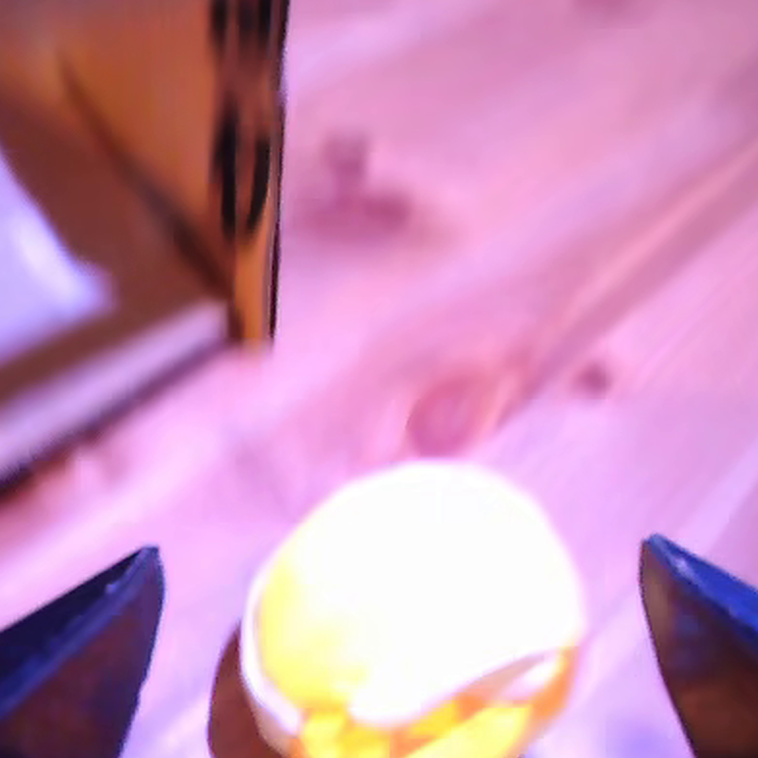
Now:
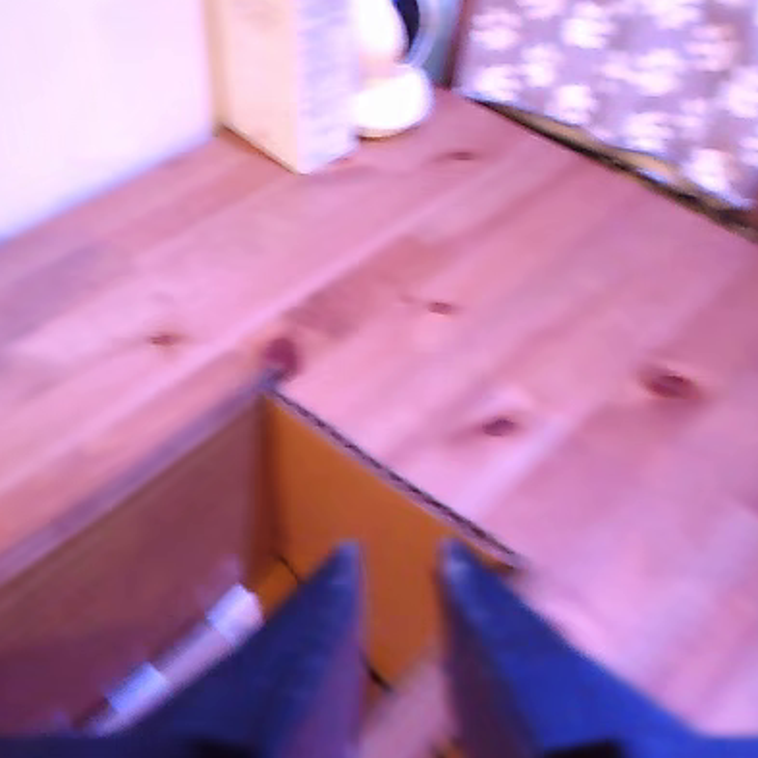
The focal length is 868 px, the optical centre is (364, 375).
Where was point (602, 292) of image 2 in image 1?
out of view
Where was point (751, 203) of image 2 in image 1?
out of view
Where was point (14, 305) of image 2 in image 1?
out of view
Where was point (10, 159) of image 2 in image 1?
out of view
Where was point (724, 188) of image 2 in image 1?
out of view
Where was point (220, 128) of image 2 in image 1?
out of view
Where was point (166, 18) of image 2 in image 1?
out of view
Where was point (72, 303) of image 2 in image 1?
out of view
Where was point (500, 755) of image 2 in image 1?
on the gripper
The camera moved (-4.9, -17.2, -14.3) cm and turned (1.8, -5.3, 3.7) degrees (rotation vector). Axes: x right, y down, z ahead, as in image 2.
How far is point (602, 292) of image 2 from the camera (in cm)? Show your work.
Match in image 1: out of view, so can't triangulate
Depth ≈ 55.9 cm
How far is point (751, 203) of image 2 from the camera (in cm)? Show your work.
Match in image 1: out of view, so can't triangulate
Depth ≈ 61.4 cm
